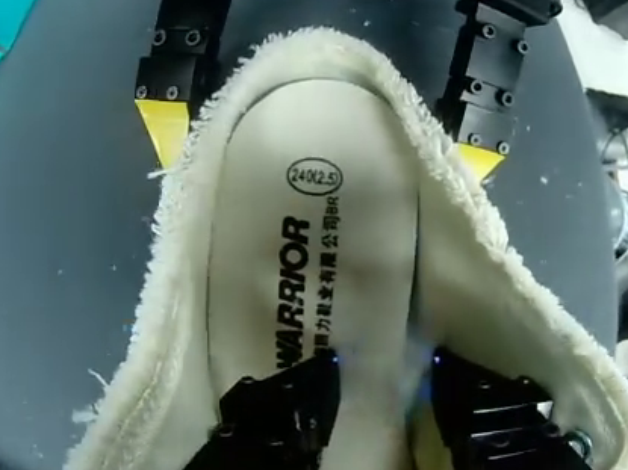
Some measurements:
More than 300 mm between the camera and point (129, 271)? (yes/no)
no
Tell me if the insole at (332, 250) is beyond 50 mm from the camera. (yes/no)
yes
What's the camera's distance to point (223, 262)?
103 mm
